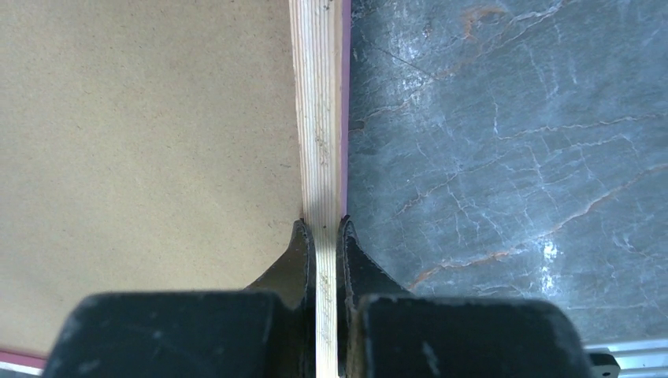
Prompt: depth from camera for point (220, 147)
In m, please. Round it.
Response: Roughly 0.19 m

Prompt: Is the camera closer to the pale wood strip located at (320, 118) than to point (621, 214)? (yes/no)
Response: Yes

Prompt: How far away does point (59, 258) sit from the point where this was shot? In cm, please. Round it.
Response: Roughly 24 cm

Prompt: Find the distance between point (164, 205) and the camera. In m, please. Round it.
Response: Roughly 0.21 m

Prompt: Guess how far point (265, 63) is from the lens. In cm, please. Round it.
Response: Roughly 16 cm

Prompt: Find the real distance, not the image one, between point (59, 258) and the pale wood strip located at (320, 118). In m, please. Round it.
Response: Roughly 0.23 m

